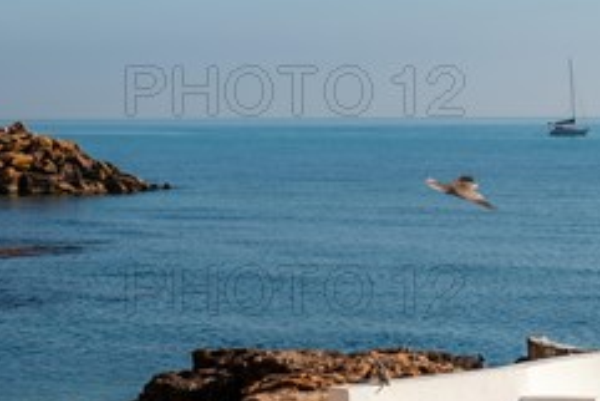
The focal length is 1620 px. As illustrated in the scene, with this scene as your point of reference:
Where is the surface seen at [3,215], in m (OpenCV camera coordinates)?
(-14.60, 0.73, 80.67)

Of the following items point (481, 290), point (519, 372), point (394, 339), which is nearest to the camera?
point (519, 372)

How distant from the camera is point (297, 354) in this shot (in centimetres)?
2873

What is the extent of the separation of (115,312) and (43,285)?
634cm

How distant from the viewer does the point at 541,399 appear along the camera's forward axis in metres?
16.9

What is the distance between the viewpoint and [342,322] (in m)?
45.0

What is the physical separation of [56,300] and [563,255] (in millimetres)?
24407

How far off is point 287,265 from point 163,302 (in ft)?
42.5

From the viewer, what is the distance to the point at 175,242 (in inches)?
2731

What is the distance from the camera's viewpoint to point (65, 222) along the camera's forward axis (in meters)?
77.3

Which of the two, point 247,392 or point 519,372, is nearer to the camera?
point 519,372

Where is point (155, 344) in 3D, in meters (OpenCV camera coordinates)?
(-3.54, 3.55, 40.10)

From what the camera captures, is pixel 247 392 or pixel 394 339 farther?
pixel 394 339

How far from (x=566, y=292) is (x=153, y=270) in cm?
1491

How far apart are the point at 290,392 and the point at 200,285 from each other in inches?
1115

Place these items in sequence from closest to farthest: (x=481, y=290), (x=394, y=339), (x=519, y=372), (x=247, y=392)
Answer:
(x=519, y=372) < (x=247, y=392) < (x=394, y=339) < (x=481, y=290)

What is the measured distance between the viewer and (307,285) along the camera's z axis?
54224 millimetres

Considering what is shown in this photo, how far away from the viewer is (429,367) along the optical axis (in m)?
28.6

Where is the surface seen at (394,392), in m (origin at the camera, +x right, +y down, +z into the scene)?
(0.92, 1.86, 15.78)

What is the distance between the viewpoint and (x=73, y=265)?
5772 centimetres

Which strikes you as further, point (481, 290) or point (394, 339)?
point (481, 290)

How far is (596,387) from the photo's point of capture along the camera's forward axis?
18.0 m

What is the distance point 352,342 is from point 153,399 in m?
15.1
